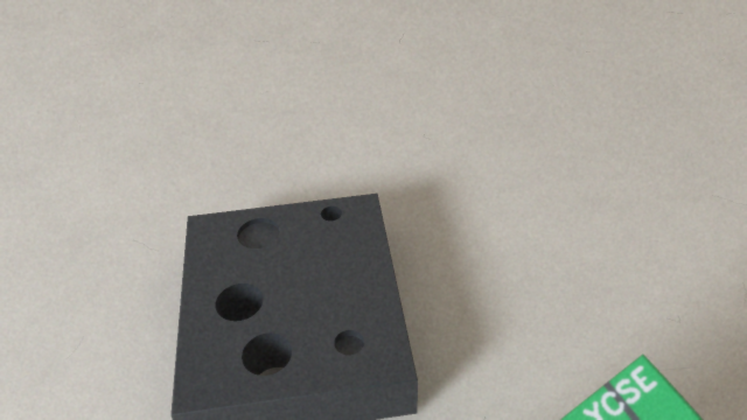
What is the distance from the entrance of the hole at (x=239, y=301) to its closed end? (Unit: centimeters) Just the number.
1.9
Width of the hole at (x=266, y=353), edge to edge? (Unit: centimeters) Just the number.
2.0
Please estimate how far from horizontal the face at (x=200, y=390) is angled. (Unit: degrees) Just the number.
0
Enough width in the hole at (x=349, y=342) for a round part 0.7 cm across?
yes
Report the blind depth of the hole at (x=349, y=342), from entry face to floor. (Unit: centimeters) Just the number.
0.4
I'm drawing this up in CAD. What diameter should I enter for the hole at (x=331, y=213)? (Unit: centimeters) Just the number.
1.0
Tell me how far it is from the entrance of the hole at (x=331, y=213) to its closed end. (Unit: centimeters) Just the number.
0.8
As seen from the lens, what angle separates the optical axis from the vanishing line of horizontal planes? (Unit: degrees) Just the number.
44
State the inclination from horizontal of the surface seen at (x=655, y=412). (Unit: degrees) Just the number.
34
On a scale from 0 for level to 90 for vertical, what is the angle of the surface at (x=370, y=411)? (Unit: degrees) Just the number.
90
